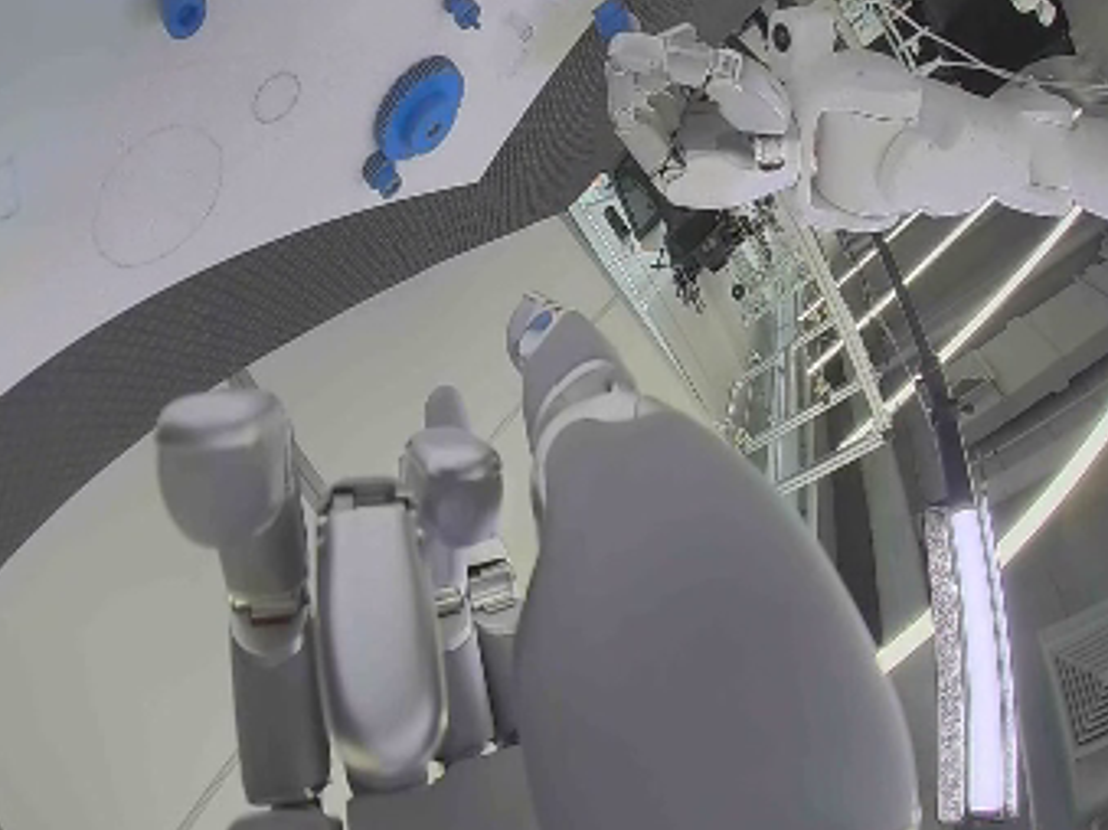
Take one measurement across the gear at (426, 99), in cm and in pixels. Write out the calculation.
True size ≈ 6.1 cm
Endpoints: (388, 157), (452, 62)
Size in pixels = √((452 - 388)² + (157 - 62)²) = 115 px
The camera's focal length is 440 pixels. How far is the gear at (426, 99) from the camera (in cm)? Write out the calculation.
Depth = focal length × true size / size in pixels = 440 × 6.1 / 115 = 23.3 cm
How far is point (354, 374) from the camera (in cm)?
99.6
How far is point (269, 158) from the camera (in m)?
0.170
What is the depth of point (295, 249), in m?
0.256
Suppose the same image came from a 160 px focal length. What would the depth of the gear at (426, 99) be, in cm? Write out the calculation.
Depth = focal length × true size / size in pixels = 160 × 6.1 / 115 = 8.5 cm
